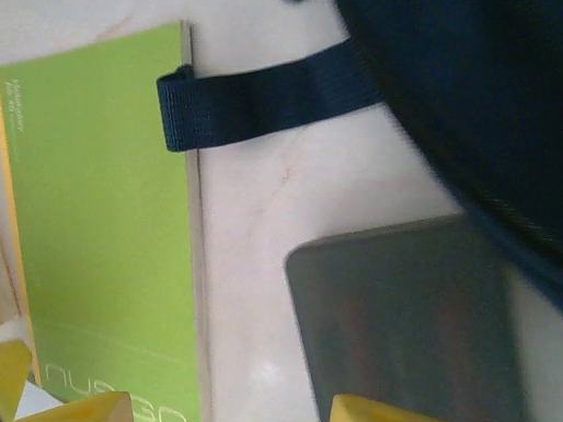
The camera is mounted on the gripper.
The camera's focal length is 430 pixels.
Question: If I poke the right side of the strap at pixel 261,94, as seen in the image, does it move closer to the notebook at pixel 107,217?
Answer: yes

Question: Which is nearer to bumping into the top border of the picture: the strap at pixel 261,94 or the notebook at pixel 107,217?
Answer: the strap

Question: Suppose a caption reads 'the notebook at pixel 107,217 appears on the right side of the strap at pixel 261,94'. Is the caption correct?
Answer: no

